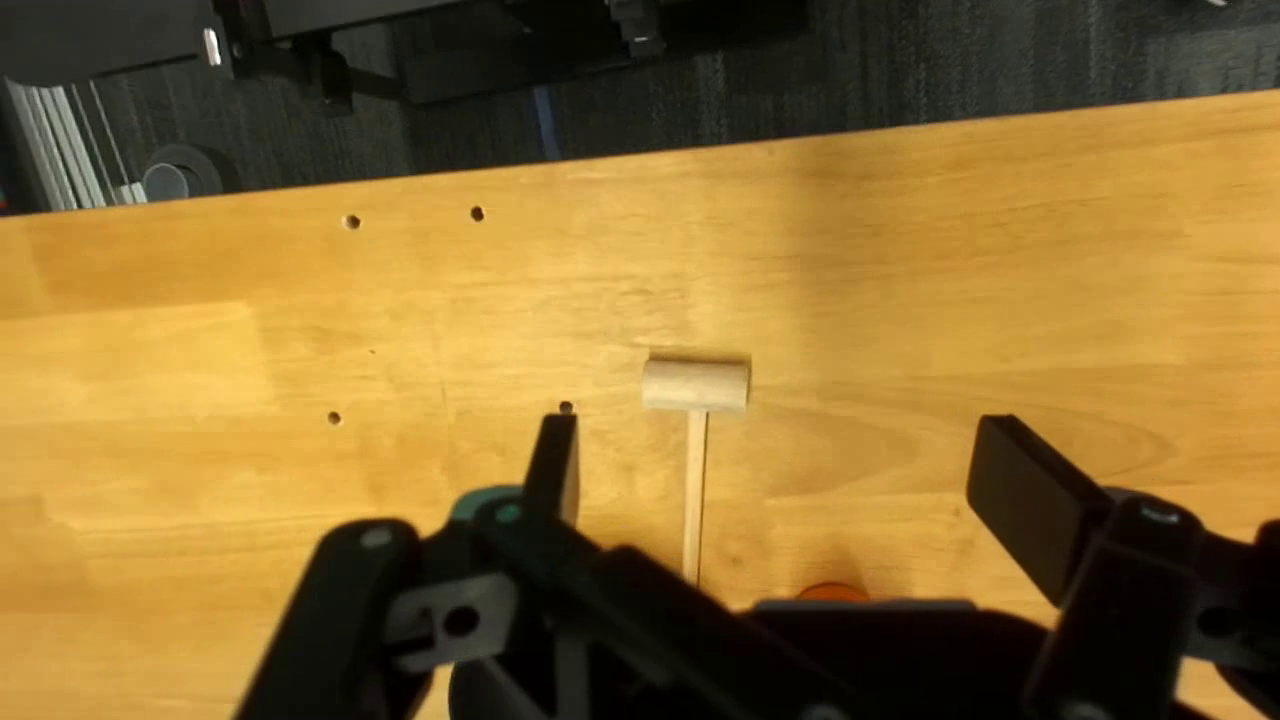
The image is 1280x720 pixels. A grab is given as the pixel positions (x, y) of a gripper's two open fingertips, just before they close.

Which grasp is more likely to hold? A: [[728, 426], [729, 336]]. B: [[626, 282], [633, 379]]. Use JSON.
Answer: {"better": "A", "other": "finger_hits_object"}

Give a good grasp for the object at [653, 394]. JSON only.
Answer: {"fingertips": [[693, 417], [696, 343]]}

